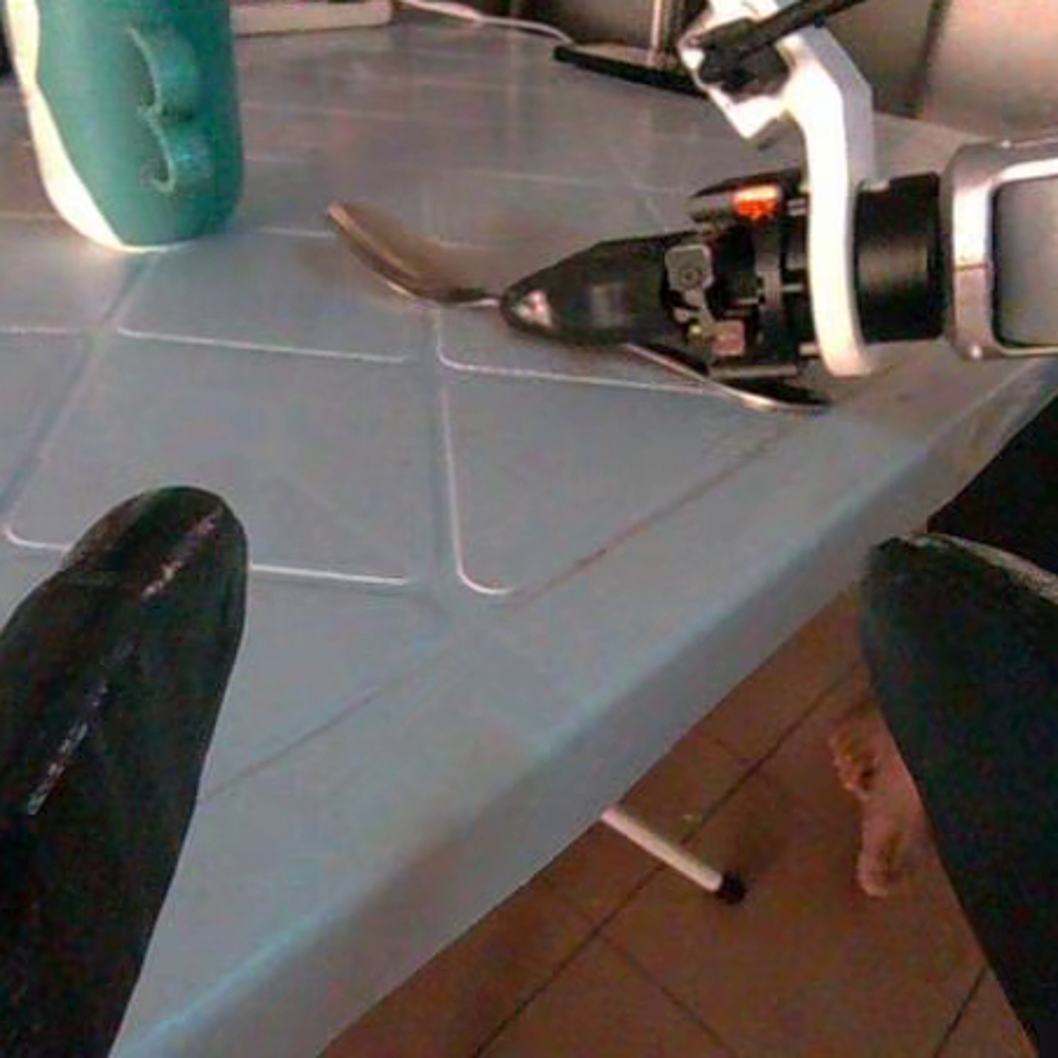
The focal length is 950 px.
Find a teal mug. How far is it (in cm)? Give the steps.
Pixel: (120, 50)
Edge pixels: (27, 106), (234, 80)
Apparent span = sqrt((234 - 27)^2 + (106 - 80)^2) = 209 px
Real span ≈ 7.1 cm
Distance = focal length * real span / apparent span = 950 * 7.1 / 209 = 32.3 cm
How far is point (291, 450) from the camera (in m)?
0.251
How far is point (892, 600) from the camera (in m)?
0.095
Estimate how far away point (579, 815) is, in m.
0.190
